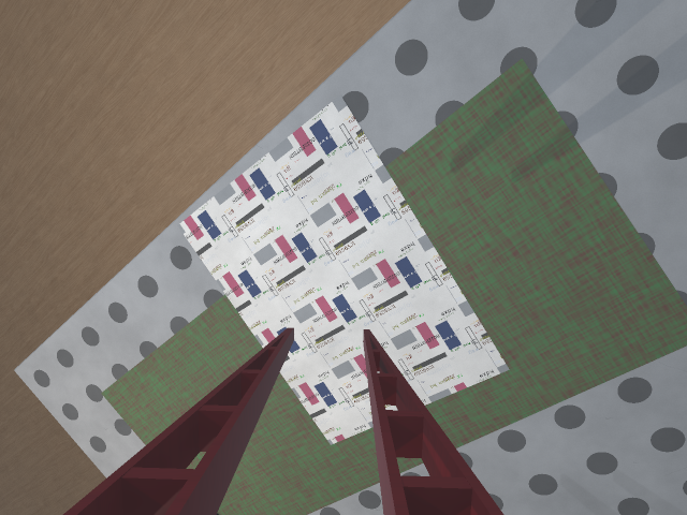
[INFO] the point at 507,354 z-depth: 25.5 centimetres.
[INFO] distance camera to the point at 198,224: 28.1 centimetres.
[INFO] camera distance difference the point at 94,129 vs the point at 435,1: 76.0 centimetres.
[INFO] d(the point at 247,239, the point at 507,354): 27.7 centimetres.
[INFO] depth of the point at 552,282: 23.6 centimetres.
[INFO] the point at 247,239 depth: 27.5 centimetres.
